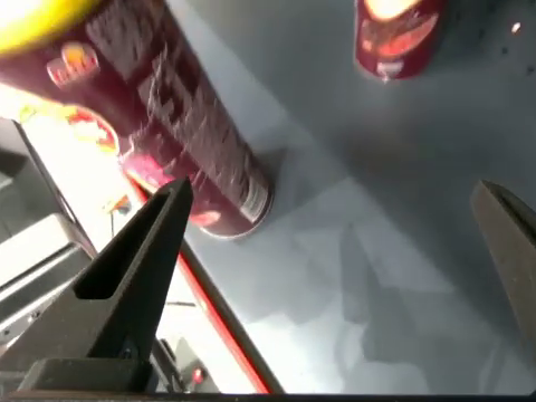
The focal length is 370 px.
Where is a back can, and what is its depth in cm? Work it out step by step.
Location: (401, 40)
Edge pixels: (355, 40), (436, 40)
Span in pixels = 436 - 355 = 81 px
True span ≈ 6.3 cm
Depth = focal length * true span / span in pixels = 370 * 6.3 / 81 = 28.8 cm
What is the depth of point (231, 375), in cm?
28.9
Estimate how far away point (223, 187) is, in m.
0.221
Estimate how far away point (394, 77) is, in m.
0.317
